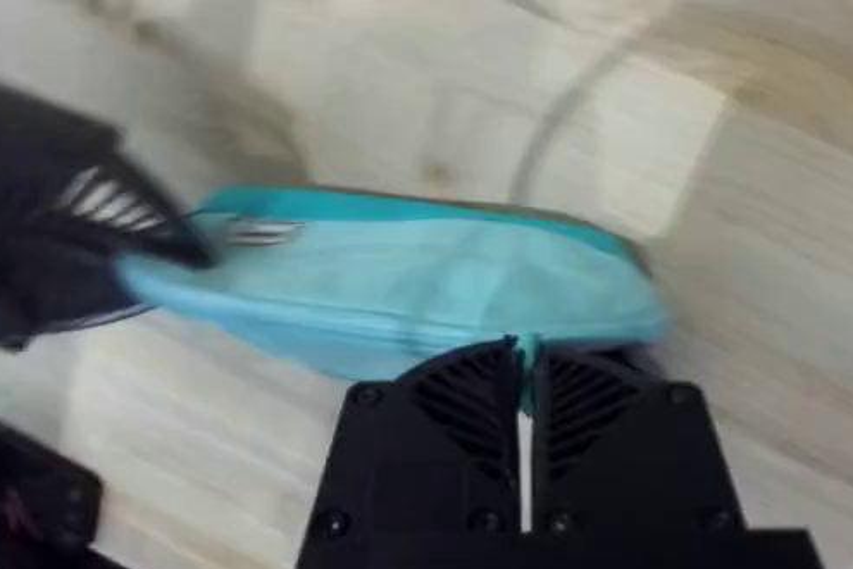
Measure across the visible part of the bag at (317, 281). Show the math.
Real size ≈ 20.8 cm
Edges: (119, 262), (666, 317)
Size in pixels = √((666 - 119)² + (317 - 262)²) = 550 px
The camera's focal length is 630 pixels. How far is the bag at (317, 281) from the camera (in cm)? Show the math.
Depth = focal length × real size / size in pixels = 630 × 20.8 / 550 = 23.8 cm
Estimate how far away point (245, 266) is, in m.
0.25
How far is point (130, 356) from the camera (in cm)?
39.3
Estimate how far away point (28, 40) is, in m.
0.34
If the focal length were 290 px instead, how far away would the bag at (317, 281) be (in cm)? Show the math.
Depth = focal length × real size / size in pixels = 290 × 20.8 / 550 = 11.0 cm
